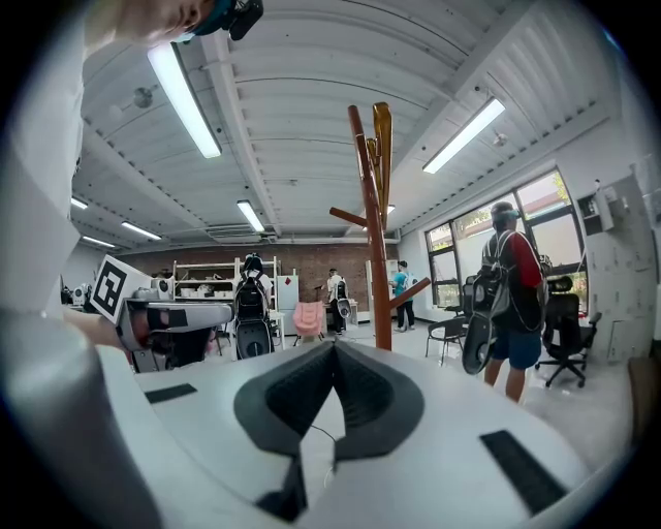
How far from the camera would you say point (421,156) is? 184.1 cm from the camera.
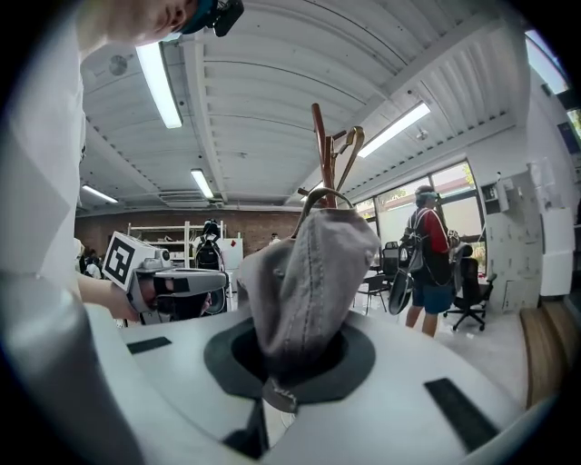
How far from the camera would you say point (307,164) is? 277.3 cm from the camera.
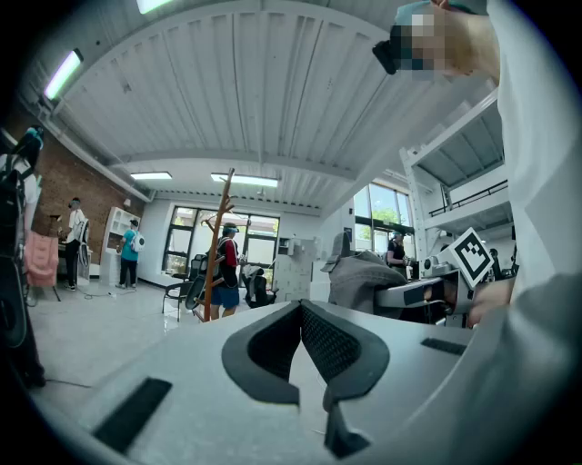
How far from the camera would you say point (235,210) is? 398.2 cm from the camera.
